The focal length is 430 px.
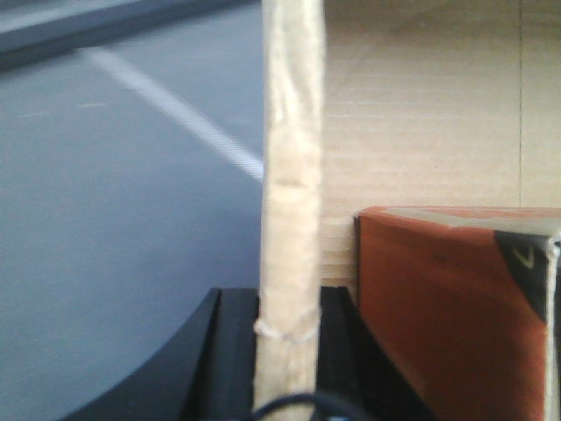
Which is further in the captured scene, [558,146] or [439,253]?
[558,146]

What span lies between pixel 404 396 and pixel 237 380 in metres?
0.03

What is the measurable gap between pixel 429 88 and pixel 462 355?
0.17m

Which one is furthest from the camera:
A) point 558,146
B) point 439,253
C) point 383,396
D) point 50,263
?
point 50,263

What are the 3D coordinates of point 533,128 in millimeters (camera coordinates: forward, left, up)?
(270, -163, 39)

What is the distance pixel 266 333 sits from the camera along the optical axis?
3.16 inches

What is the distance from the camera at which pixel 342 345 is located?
8.5 cm

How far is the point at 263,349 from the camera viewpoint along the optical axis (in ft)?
0.26

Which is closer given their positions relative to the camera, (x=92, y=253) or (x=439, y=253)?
(x=439, y=253)

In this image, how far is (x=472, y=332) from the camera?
5.12 inches

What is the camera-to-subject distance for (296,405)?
0.07 m

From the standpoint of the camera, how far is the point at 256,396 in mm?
77

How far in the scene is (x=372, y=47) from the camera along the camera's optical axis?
25.7cm

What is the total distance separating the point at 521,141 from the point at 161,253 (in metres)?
0.41

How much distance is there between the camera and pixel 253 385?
0.08 metres

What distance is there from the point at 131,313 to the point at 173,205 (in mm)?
166

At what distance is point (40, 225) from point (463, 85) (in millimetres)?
512

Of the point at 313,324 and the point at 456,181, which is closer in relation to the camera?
the point at 313,324

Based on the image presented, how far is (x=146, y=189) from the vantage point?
618 millimetres

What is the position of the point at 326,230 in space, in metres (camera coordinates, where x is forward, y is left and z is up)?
(0.253, -0.033, -0.023)

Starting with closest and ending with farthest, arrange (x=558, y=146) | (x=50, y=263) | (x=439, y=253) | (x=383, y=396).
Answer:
(x=383, y=396), (x=439, y=253), (x=558, y=146), (x=50, y=263)

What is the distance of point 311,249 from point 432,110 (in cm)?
20.6

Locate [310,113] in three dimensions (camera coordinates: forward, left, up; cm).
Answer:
(7.9, -0.7, 1.4)
